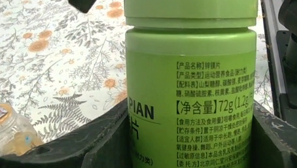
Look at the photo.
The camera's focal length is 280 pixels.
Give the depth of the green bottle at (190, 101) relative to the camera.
around 8.9 cm
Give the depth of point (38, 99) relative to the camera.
around 51.4 cm
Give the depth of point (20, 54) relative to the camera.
around 61.3 cm
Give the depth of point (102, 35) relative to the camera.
around 62.3 cm
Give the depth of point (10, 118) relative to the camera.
around 36.6 cm
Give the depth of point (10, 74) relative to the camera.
around 57.2 cm
